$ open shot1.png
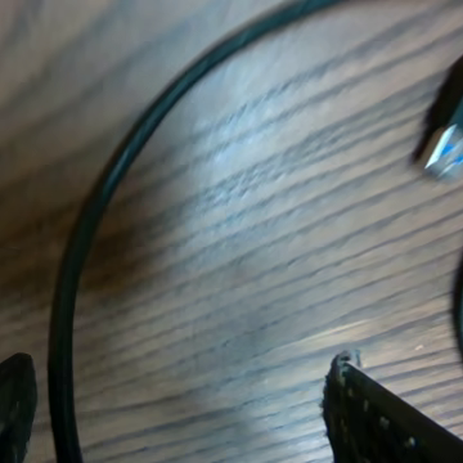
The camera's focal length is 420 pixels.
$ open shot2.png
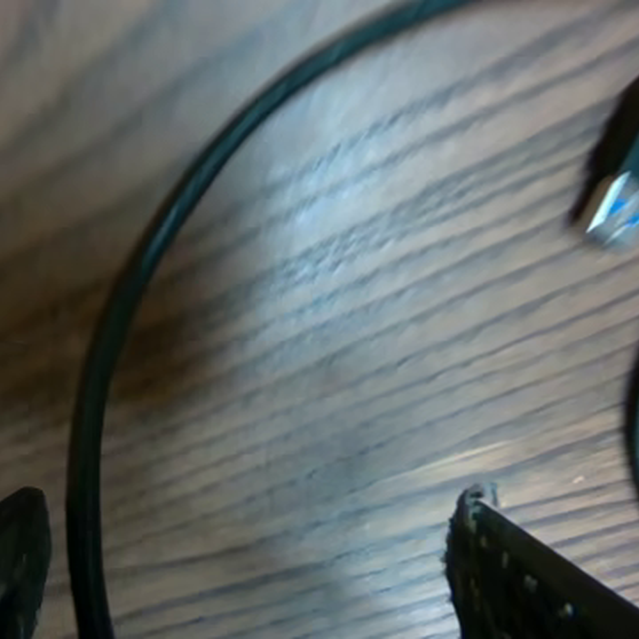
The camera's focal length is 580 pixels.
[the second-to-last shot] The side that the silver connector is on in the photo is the right.
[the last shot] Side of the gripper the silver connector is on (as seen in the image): right
